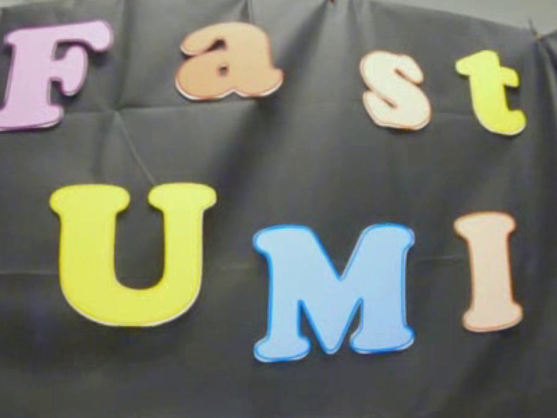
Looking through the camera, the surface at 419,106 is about 44.5 inches away.
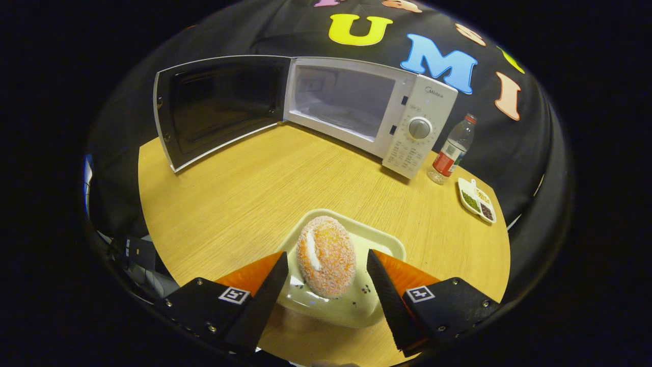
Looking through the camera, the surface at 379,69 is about 9.1 inches away.
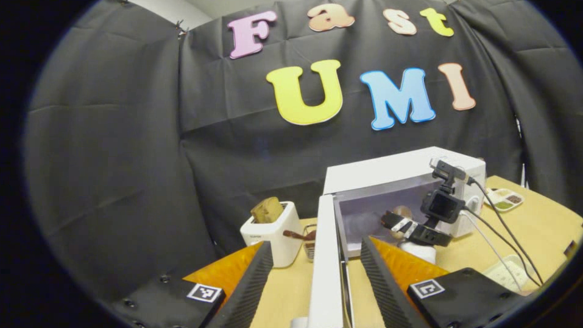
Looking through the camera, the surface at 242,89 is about 34.0 inches away.
